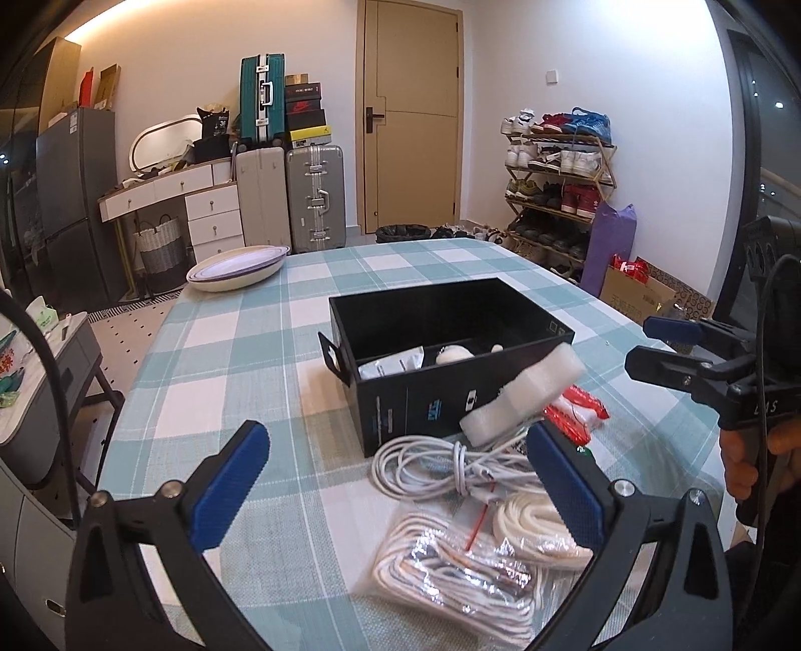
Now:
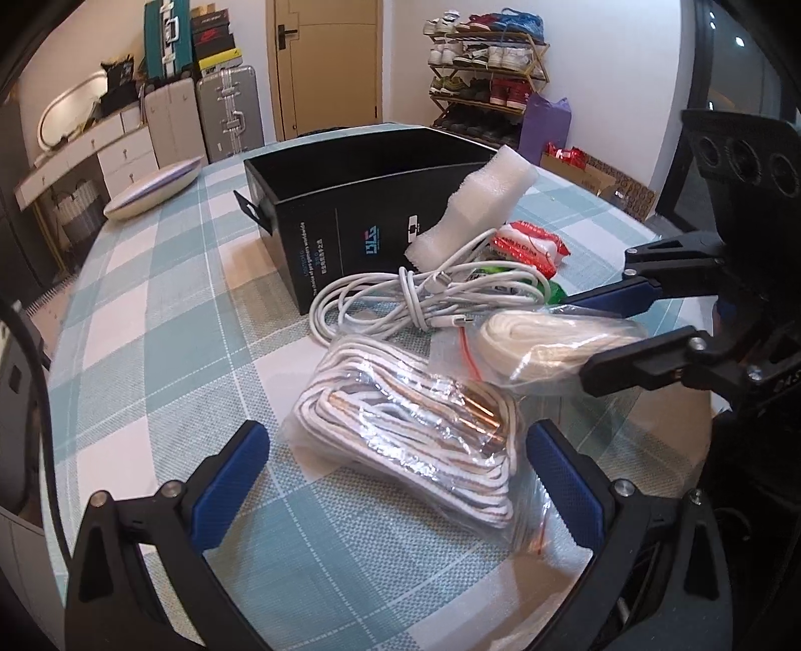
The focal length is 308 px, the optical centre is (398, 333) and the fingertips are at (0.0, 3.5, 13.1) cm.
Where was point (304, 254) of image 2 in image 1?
[375, 418]
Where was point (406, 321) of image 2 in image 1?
[452, 488]
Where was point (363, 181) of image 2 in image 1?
[432, 368]
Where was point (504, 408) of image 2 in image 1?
[534, 568]
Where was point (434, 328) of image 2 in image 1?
[472, 496]
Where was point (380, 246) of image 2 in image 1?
[441, 413]
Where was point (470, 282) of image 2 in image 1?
[505, 474]
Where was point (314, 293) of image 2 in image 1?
[379, 445]
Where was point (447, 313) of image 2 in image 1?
[483, 491]
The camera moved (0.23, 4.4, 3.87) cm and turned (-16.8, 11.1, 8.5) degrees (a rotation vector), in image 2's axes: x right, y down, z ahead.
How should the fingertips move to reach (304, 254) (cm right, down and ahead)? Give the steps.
Same point in image 1: (375, 418)
Lens distortion: too large to triangulate
Depth by eye: about 15.3 cm
Right of the camera: about -5.0 cm
Down from the camera: about -4.2 cm
Offset = (right, down, depth) - fingertips = (-5.0, -4.2, 15.3) - (0.0, 3.5, 13.1) = (-5.0, -7.7, 2.2) cm
Between the fingers? no
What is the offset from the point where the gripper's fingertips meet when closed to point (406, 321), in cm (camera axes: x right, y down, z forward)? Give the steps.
Same point in image 1: (452, 488)
Lens distortion: too large to triangulate
Depth by eye: about 16.1 cm
Right of the camera = (x - centre x) * depth / focal length = (406 - 398) * 16.1 / 308 = 0.4 cm
Down from the camera = (y - centre y) * depth / focal length = (321 - 333) * 16.1 / 308 = -0.6 cm
Offset = (right, down, depth) - fingertips = (0.4, -0.6, 16.1) - (0.0, 3.5, 13.1) = (0.4, -4.1, 3.0) cm
Between the fingers? no
